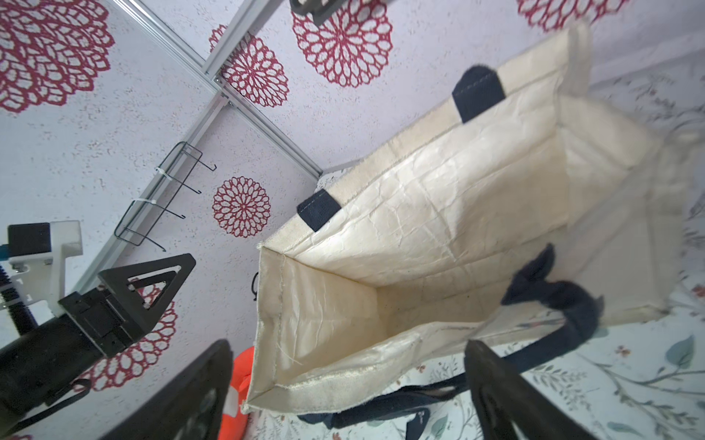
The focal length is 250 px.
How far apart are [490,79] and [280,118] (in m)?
0.649

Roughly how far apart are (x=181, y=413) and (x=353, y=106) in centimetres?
64.7

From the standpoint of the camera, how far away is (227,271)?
68.8 cm

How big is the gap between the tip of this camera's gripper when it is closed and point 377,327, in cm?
30.7

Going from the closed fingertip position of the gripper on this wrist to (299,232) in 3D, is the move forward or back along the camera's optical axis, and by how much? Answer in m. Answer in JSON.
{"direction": "forward", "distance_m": 0.172}

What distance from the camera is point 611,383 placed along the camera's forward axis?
24.6 cm

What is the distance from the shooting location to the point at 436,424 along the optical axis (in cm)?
31.8

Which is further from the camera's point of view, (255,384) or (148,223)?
(148,223)

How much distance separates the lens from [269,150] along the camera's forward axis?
0.799 metres

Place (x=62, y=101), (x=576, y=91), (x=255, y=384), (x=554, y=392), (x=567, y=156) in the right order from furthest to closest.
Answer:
(x=62, y=101), (x=554, y=392), (x=255, y=384), (x=567, y=156), (x=576, y=91)

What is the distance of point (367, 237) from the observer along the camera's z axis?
293 mm

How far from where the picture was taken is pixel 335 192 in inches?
10.14

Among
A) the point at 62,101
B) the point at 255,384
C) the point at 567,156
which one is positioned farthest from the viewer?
the point at 62,101

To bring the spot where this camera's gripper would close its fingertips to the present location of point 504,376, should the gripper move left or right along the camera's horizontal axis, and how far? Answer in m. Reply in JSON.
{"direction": "right", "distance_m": 0.048}

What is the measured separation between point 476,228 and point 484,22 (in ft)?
1.119

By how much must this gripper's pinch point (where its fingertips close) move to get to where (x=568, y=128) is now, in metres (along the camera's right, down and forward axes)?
(0.145, -0.105, 0.068)

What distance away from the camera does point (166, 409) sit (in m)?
0.066

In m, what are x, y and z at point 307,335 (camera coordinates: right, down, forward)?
(-0.048, 0.126, 0.276)

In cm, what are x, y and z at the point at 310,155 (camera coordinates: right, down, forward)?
(-13.8, -19.6, 86.2)

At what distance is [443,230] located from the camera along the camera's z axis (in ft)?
0.978

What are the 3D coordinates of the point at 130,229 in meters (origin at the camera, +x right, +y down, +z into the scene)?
(-0.470, 0.028, 0.526)

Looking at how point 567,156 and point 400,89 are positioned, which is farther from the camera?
point 400,89

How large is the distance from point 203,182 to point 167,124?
149 mm

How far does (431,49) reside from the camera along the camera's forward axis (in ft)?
1.540

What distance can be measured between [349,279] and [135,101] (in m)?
0.629

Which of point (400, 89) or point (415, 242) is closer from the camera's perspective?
point (415, 242)

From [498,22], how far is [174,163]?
0.716 meters
